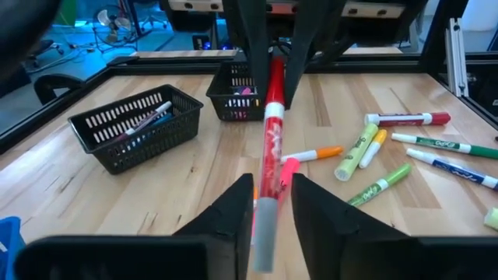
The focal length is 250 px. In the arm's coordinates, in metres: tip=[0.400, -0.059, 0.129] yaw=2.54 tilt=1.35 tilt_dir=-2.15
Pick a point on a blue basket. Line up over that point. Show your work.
Blue basket: pixel (14, 243)
Spot straight below the gripper: (274, 191)
Error right in the picture ≈ -0.192 m
Error up in the picture ≈ 0.033 m, after correcting for the viewing angle (in raw pixels, the point is below the landing spot)
Picture right, in the arm's axes = (cos(yaw), sin(yaw)) = (cos(2.54), sin(2.54)) = (-0.824, 0.566)
Picture up, in the arm's axes = (-sin(yaw), cos(yaw)) = (-0.566, -0.824)
Move = error right × picture right + error up × picture up = -0.192 × (-0.824, 0.566) + 0.033 × (-0.566, -0.824) = (0.140, -0.136) m
New position = tip + move = (0.400, -0.059) + (0.140, -0.136) = (0.540, -0.195) m
Length of the move = √(0.140² + (-0.136)²) = 0.195 m
Lined up before the move (within 0.02 m)? 0.195 ≥ 0.02, so no
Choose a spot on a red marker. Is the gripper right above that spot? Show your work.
Red marker: pixel (422, 119)
Spot straight below the gripper: (274, 191)
Error right in the picture ≈ 0.232 m
Error up in the picture ≈ 0.247 m
Picture right, in the arm's axes = (cos(yaw), sin(yaw)) = (cos(2.54), sin(2.54)) = (-0.824, 0.566)
Picture up, in the arm's axes = (-sin(yaw), cos(yaw)) = (-0.566, -0.824)
Move = error right × picture right + error up × picture up = 0.232 × (-0.824, 0.566) + 0.247 × (-0.566, -0.824) = (-0.331, -0.072) m
New position = tip + move = (0.400, -0.059) + (-0.331, -0.072) = (0.069, -0.131) m
Length of the move = √((-0.331)² + (-0.072)²) = 0.339 m
Lined up (within 0.02 m)? 0.339 ≥ 0.02, so no
